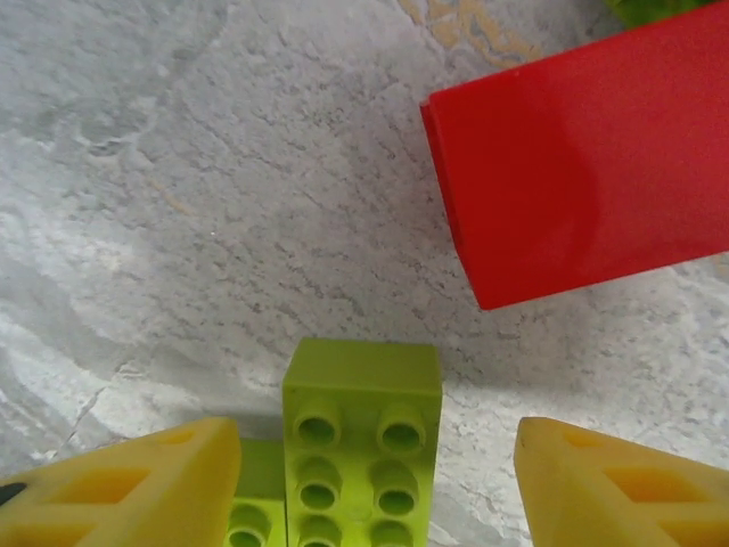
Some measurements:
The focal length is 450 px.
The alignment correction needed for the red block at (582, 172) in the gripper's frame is 2.6 centimetres to the right and 5.9 centimetres up.
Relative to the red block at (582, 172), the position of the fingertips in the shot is lower.
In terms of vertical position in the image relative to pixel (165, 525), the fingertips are further up.
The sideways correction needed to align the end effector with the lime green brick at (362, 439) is 0.3 centimetres to the left.
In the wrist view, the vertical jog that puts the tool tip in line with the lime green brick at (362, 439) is 0.3 centimetres up.
